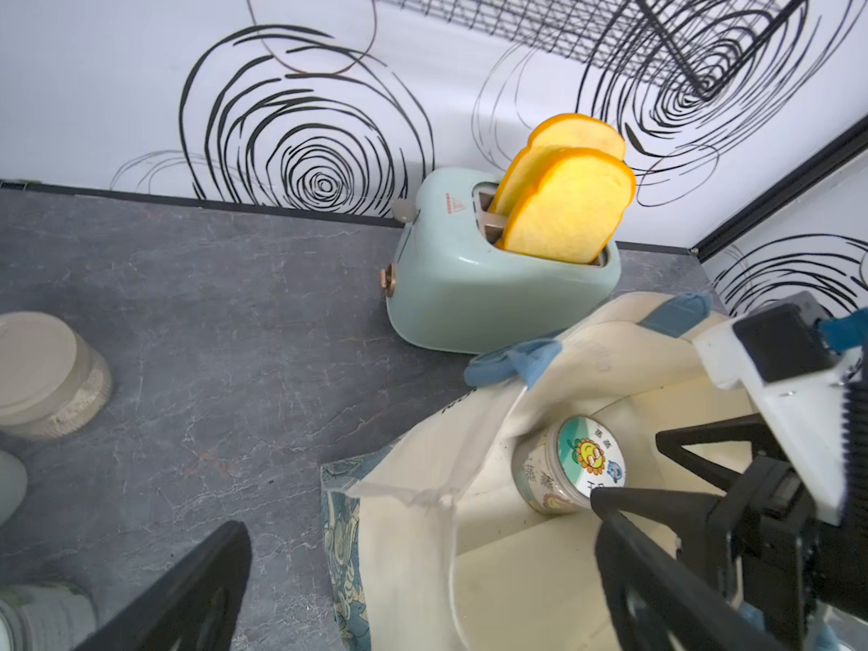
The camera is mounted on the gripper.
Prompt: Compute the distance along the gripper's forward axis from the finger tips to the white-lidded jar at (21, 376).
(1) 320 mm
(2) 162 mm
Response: (2) 162 mm

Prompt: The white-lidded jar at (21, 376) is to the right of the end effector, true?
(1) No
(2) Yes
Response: (1) No

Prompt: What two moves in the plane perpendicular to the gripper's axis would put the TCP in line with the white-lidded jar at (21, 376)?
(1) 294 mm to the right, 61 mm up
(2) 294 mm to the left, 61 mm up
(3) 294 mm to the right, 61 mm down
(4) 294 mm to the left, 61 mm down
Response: (4) 294 mm to the left, 61 mm down

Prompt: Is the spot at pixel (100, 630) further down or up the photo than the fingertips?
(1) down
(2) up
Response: (1) down

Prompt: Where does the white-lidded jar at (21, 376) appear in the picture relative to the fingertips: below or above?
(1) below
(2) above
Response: (2) above

